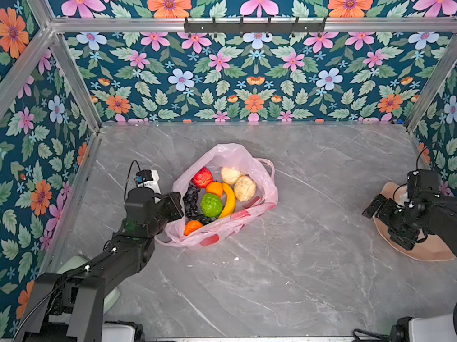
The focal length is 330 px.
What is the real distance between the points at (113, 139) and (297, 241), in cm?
74.2
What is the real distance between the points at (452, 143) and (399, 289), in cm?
50.4
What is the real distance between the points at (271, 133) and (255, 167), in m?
0.306
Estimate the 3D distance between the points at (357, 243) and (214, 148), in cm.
49.6
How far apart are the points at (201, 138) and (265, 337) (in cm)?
66.6
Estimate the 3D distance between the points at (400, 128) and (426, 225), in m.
0.680
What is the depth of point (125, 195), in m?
0.686
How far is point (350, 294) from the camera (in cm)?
85.0
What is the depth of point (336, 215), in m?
0.998
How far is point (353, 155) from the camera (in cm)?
114.2
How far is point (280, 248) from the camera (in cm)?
93.4
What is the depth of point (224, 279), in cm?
87.8
